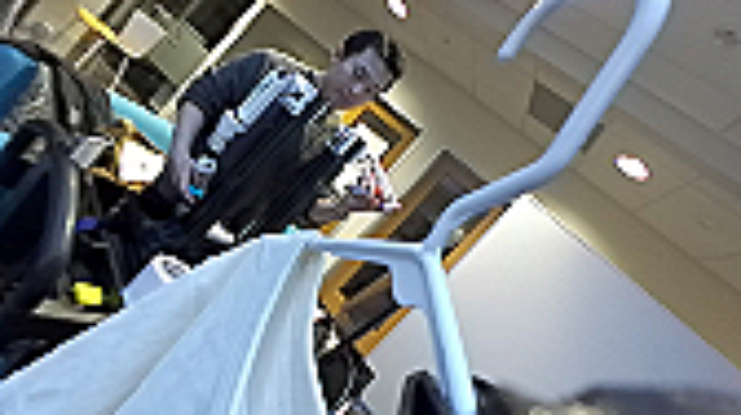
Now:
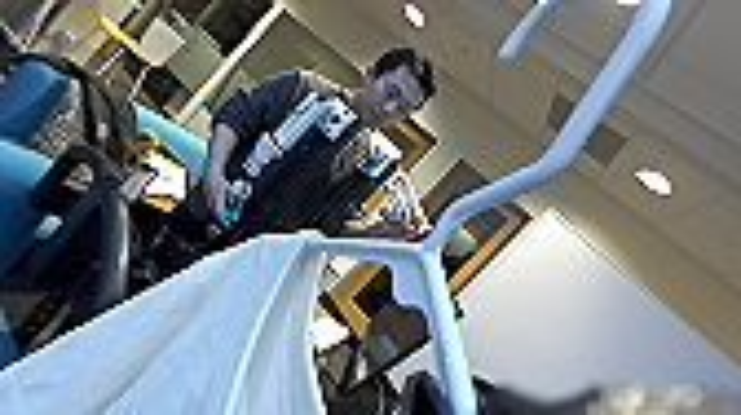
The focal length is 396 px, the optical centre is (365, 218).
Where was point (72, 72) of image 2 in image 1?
[44, 59]
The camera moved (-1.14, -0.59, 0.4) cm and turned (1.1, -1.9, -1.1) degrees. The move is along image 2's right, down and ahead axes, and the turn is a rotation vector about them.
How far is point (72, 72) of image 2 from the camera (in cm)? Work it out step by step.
Match in image 1: (44, 59)
Lens distortion: small
With the camera's turn undone = (44, 59) rotated by (-1.1, 1.9, 1.1) degrees = (70, 66)
Disparity in y = 66 - 72 = -6 px, too small to triangulate
Depth ≈ 153.3 cm
